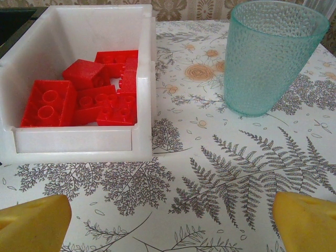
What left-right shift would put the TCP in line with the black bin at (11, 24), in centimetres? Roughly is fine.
left by 19 centimetres

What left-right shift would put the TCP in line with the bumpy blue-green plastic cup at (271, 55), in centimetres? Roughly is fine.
right by 8 centimetres

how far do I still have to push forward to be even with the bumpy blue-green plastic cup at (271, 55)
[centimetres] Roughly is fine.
10 centimetres

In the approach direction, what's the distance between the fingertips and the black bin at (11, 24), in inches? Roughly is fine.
8 inches

